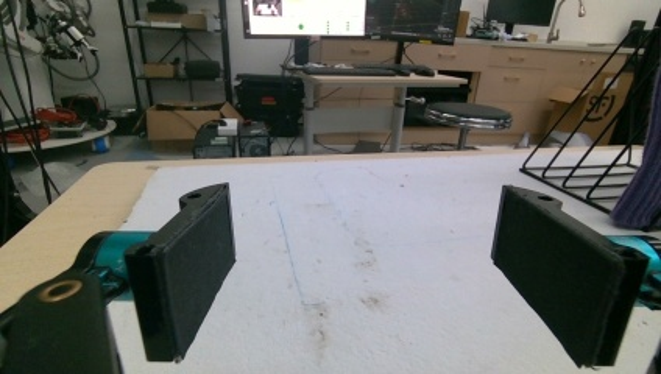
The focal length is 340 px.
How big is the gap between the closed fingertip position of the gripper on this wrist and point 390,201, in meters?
0.238

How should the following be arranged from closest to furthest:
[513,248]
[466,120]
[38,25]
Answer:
1. [513,248]
2. [466,120]
3. [38,25]

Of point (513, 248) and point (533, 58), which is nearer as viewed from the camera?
point (513, 248)

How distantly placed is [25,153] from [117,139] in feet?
2.009

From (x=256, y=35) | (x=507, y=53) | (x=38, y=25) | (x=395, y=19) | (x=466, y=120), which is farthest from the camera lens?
(x=507, y=53)

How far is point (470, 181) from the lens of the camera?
1.330 ft

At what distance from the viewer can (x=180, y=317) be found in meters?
0.069

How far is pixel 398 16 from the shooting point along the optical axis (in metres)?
1.810

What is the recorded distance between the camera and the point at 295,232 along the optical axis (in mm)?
284

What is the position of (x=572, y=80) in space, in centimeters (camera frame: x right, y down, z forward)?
(207.1, -91.2, 287.1)

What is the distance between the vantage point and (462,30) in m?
2.546

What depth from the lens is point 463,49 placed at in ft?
8.392

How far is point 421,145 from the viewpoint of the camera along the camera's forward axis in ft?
9.201

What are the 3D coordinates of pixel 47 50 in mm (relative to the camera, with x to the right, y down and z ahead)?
(-1758, -845, 2084)

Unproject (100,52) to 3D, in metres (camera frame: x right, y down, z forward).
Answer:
(-1.848, -1.081, 2.693)

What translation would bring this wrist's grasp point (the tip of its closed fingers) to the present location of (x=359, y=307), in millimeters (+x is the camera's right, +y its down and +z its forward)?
(8, 66, 93)

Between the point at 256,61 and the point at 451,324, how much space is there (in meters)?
3.087

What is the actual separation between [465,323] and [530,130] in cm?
327.9

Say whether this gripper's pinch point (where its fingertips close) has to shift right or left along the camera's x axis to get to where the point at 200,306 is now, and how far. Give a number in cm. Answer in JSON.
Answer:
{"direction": "left", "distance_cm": 4.0}

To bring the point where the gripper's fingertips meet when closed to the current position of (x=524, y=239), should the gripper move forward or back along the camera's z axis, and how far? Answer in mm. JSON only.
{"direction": "back", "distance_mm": 24}

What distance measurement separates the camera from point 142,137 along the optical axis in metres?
2.685

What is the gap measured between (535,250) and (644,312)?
0.203 meters

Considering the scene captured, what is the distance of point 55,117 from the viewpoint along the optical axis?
2.193m

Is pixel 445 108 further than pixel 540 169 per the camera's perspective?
Yes

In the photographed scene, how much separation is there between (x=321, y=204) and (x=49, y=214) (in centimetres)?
26.9

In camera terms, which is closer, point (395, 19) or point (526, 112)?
point (395, 19)

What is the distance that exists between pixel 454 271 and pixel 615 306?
186mm
